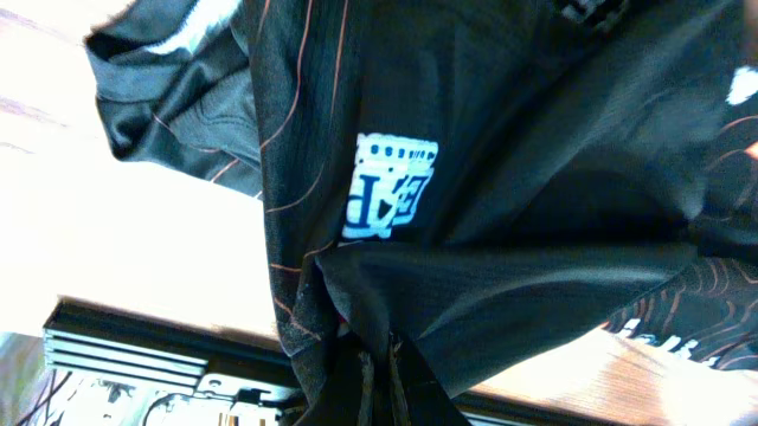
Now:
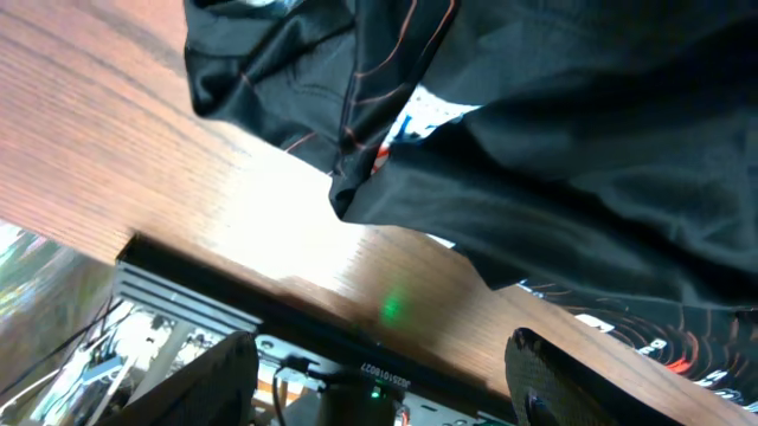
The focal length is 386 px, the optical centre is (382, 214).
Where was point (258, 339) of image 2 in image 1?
[205, 379]
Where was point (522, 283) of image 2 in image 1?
hidden
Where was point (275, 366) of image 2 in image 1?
[227, 403]
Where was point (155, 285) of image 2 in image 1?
[89, 347]
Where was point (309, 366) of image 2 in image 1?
[261, 396]
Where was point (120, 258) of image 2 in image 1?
[47, 326]
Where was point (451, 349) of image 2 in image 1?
hidden
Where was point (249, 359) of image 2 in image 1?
on the gripper
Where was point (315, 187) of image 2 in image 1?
[228, 224]
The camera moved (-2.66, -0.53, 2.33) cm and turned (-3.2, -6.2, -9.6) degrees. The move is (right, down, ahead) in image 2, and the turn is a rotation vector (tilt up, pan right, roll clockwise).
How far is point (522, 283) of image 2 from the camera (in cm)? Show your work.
Match in image 1: hidden, so can't triangulate
Depth by eye: about 21.9 cm
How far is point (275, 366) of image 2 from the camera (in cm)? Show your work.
Match in image 1: (227, 403)
Lens distortion: small
Corrected for the turn = (227, 403) rotated by (3.2, 6.2, 9.6) degrees = (251, 347)
Shift in x = 251 - 275 = -24 px
Pixels from centre = 251 - 382 = -131 px
Depth = (focal length * move right - pixels from centre * move ahead) / shift = (386 * (-2.66) - (-131) * 2.33) / (-24) = (-1026.76 - (-305.23)) / (-24) = -721.53 / (-24) = 30.1 cm
